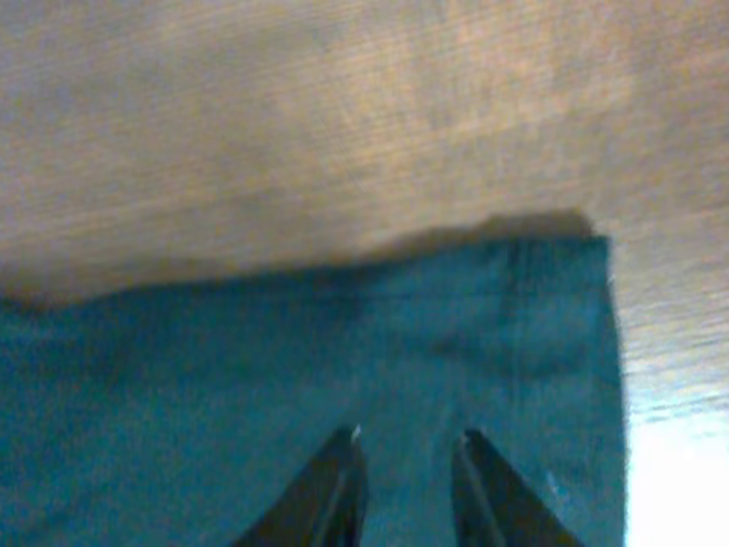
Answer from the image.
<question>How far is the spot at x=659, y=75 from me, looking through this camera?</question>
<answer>13.0 cm</answer>
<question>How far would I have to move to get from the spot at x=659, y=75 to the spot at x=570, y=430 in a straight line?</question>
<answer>10.3 cm</answer>
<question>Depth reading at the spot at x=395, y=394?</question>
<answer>14.1 cm</answer>
